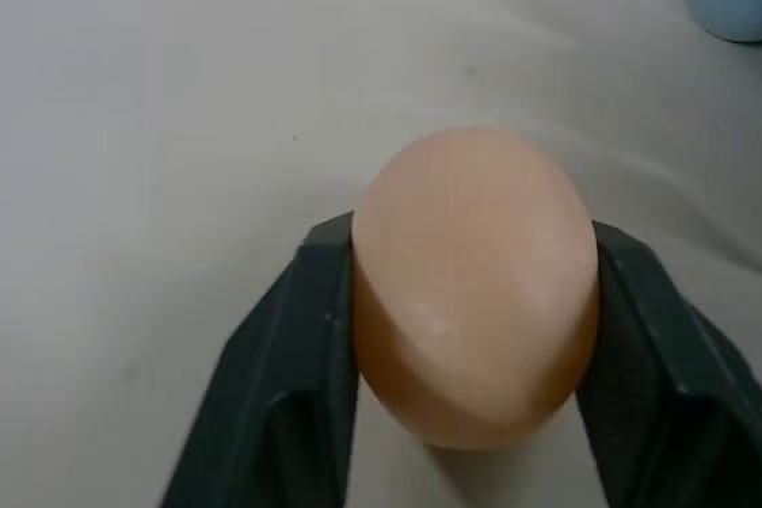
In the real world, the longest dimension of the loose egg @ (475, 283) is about 4.8 cm.
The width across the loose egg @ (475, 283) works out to 3.4 cm.
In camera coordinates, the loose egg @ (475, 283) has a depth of 6.9 cm.
